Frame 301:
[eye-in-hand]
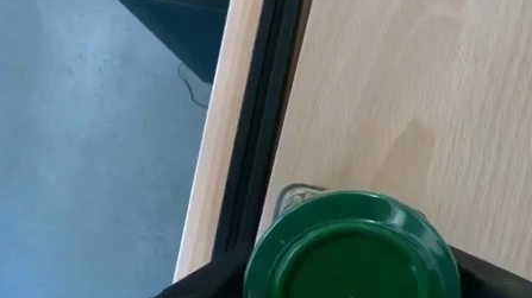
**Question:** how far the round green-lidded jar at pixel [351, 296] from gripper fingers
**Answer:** Right now, the round green-lidded jar at pixel [351, 296] is 36mm from the gripper tips.

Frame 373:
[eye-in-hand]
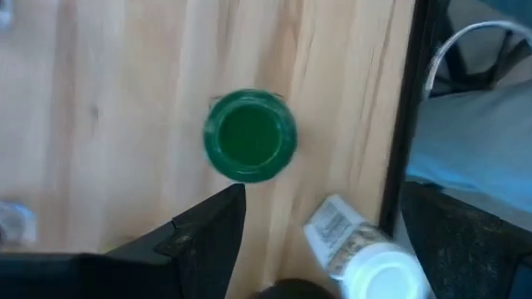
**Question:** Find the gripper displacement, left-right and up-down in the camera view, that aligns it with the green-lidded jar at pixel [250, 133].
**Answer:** To center the green-lidded jar at pixel [250, 133] on the tool axis, the gripper moves 31mm left and 8mm up.

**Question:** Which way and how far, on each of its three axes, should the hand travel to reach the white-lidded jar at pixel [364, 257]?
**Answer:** Your fingertips get to the white-lidded jar at pixel [364, 257] if you move the hand 32mm right, 64mm down and 42mm forward.

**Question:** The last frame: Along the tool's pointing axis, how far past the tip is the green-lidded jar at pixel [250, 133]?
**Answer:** Measured along the approach axis, the fingertips are short of the green-lidded jar at pixel [250, 133] by 47mm.

